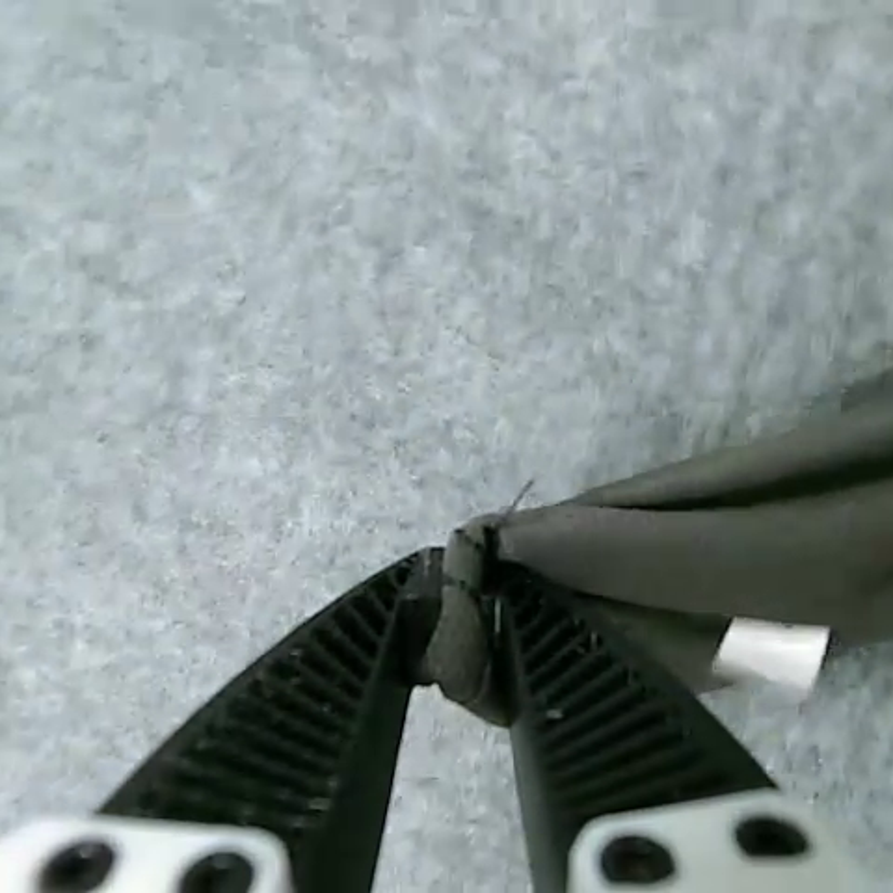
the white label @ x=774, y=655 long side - 1.8 centimetres
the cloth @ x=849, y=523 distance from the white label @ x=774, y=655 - 2.7 centimetres
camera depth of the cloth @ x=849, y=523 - 13.9 centimetres
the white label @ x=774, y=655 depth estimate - 14.8 centimetres
